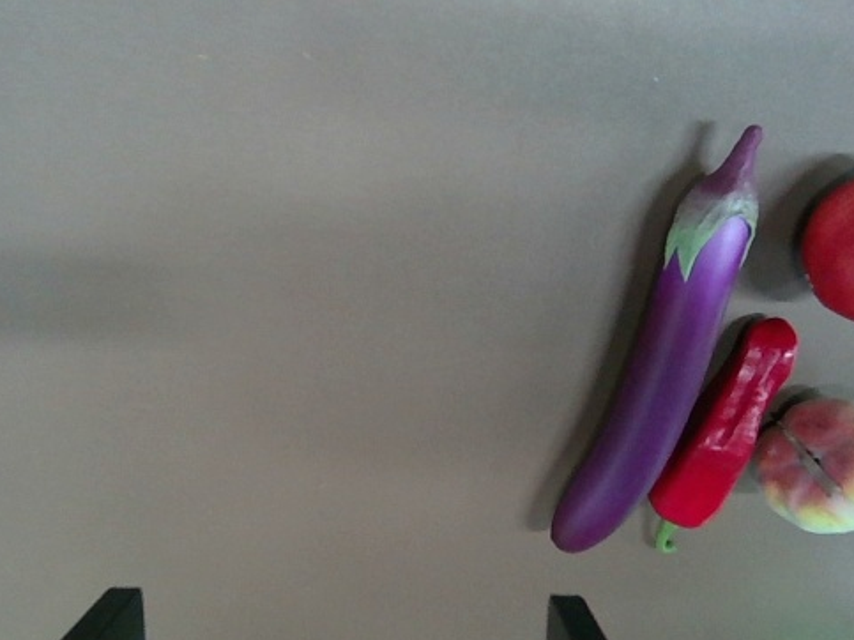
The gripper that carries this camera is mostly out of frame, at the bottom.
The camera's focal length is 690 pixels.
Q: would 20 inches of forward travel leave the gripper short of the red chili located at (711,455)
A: no
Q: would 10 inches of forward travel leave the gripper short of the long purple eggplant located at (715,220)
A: no
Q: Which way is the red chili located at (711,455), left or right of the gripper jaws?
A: right
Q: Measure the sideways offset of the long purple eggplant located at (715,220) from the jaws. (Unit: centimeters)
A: 16.0 centimeters to the right
